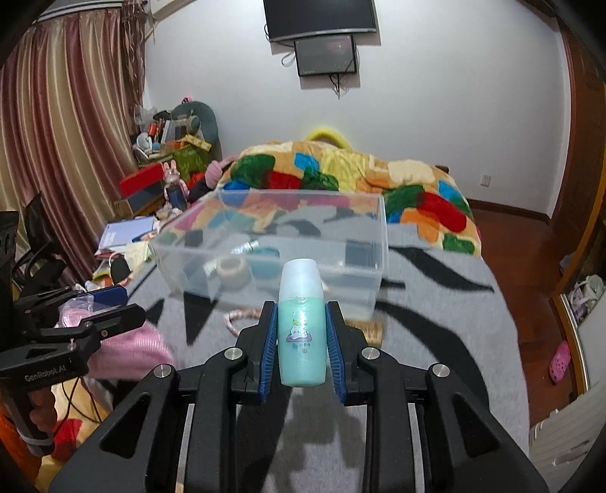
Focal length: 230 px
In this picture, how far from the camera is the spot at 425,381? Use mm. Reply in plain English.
Somewhere near 62 millimetres.
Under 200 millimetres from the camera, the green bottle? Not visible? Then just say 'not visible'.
yes
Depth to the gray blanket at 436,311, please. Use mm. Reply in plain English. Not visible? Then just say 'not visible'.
Its depth is about 211 millimetres.
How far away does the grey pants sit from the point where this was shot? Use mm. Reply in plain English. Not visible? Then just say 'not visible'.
not visible
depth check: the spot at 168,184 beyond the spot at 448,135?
no
